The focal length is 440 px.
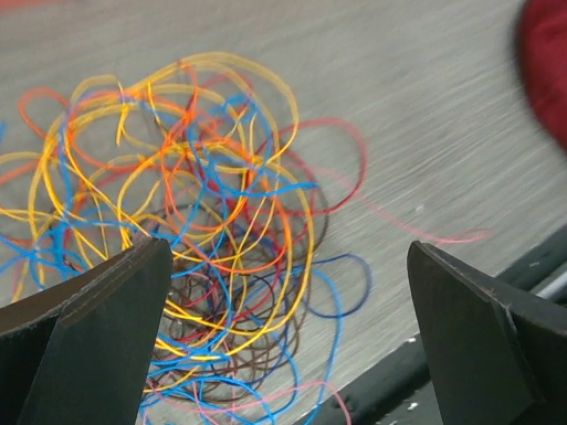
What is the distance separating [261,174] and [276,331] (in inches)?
4.87

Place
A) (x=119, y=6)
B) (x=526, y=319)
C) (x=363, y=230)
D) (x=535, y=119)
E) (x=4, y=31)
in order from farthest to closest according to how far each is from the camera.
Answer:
(x=535, y=119) > (x=363, y=230) > (x=119, y=6) > (x=4, y=31) > (x=526, y=319)

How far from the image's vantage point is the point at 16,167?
29.3 centimetres

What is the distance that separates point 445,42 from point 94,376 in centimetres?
43.3

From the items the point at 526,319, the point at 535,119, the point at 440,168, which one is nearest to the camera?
the point at 526,319

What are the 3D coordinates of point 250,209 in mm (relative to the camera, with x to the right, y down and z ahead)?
(-26, -3, 341)

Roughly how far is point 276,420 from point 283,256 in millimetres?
125

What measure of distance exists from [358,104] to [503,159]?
17.0cm

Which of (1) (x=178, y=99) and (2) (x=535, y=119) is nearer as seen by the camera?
(1) (x=178, y=99)

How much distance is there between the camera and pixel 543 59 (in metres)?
0.422

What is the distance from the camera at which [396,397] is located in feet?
1.241

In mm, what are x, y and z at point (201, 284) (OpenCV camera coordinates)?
(-59, 52, 321)

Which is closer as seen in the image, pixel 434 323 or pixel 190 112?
pixel 434 323

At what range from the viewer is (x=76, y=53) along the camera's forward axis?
0.311 metres

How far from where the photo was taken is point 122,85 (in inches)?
12.56

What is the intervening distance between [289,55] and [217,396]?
0.277m

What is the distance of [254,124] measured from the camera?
13.76 inches

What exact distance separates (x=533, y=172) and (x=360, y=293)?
23.8 centimetres

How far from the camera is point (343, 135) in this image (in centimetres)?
37.5

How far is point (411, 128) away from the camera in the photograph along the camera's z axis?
1.308 feet

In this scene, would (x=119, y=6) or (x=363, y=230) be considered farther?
(x=363, y=230)

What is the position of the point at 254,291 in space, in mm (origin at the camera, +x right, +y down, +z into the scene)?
(-22, 60, 334)

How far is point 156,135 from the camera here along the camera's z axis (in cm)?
32.4
